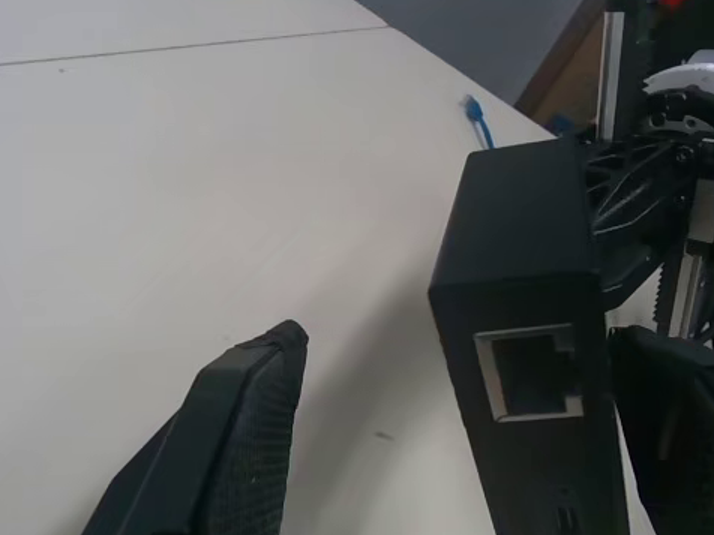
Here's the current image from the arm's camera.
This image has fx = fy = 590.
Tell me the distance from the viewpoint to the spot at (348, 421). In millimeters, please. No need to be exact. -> 205 mm
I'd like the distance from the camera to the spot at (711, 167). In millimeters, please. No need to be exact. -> 146 mm
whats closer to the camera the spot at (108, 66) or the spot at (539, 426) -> The spot at (539, 426)
